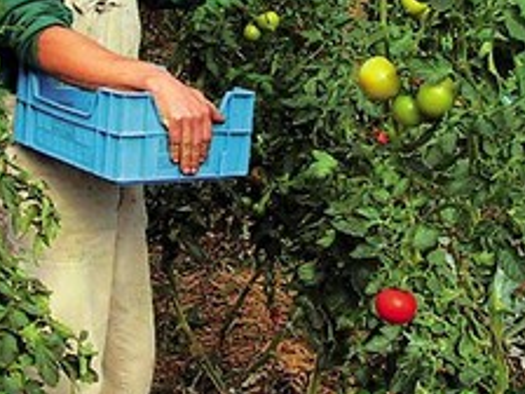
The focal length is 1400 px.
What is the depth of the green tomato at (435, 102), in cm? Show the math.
Edge pixels: (435, 82), (435, 120)
Real size ≈ 5.6 cm
Size in pixels = 120 − 82 = 38 px
Distance = focal length × real size ÷ size in pixels = 1400 × 5.6 ÷ 38 = 206.3 cm
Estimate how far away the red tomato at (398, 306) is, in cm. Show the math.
Edge pixels: (373, 305), (417, 305)
Real size ≈ 6.8 cm
Size in pixels = 417 − 373 = 44 px
Distance = focal length × real size ÷ size in pixels = 1400 × 6.8 ÷ 44 = 216.4 cm
